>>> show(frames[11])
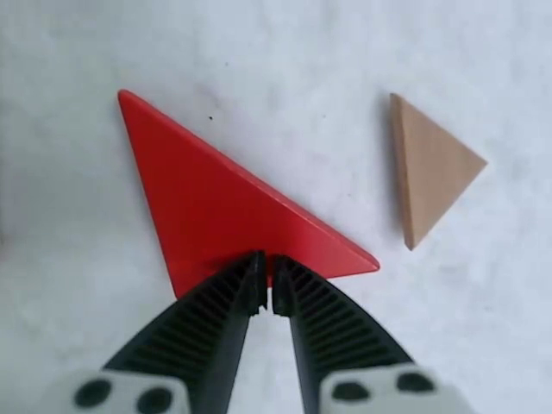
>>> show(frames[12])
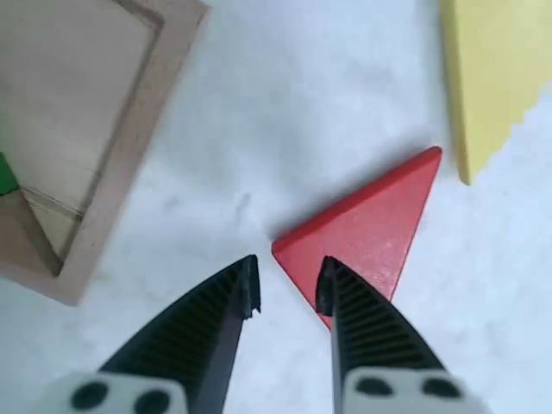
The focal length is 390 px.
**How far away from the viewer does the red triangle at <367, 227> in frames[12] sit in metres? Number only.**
0.140

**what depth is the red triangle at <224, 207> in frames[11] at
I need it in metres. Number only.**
0.116

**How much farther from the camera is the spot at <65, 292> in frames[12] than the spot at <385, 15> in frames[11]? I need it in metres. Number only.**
0.042

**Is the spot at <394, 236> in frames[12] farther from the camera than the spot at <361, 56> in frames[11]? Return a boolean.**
true

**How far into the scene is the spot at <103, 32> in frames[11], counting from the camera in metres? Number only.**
0.111

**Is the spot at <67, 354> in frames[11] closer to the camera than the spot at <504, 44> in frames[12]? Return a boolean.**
false

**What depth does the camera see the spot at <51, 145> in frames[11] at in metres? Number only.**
0.121

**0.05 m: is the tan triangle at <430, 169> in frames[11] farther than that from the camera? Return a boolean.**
true

